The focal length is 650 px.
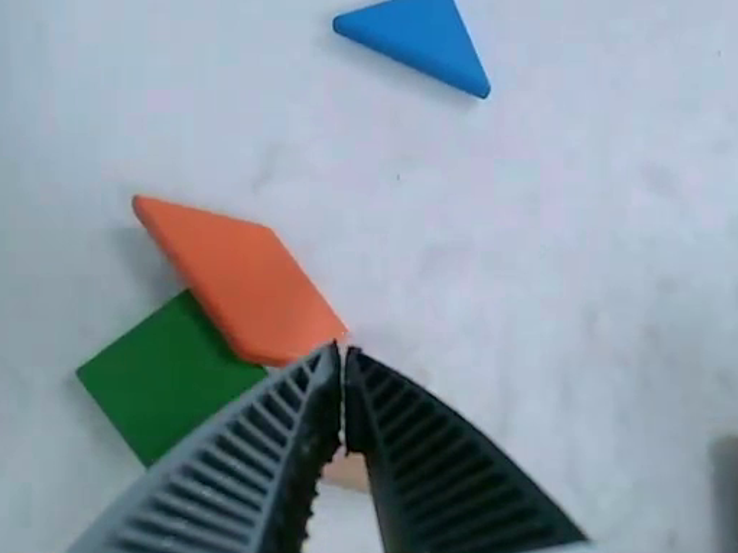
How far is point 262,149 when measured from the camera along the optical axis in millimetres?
174

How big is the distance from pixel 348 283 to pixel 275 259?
21 mm

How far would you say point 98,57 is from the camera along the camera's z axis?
17.4cm

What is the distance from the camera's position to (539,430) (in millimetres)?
170

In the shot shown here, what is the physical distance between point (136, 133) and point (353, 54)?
62 millimetres

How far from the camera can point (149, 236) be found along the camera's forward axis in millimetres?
169

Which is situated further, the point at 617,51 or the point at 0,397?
the point at 617,51

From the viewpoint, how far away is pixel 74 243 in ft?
0.55

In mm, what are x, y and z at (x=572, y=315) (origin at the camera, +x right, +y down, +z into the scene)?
(55, 10, 175)

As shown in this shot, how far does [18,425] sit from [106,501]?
0.03 meters

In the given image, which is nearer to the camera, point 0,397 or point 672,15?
point 0,397

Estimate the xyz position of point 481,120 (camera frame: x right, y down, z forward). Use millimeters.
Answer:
(31, -43, 179)

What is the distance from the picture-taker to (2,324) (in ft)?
0.54

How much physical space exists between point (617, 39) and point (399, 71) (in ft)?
0.21

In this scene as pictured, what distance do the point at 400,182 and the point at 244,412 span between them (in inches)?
3.52

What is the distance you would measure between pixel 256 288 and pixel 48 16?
0.312 ft

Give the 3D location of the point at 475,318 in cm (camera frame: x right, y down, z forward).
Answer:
(2.8, 1.1, 17.3)

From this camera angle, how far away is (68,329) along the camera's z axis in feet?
0.54

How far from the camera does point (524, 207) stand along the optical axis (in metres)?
0.18

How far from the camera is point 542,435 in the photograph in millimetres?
170
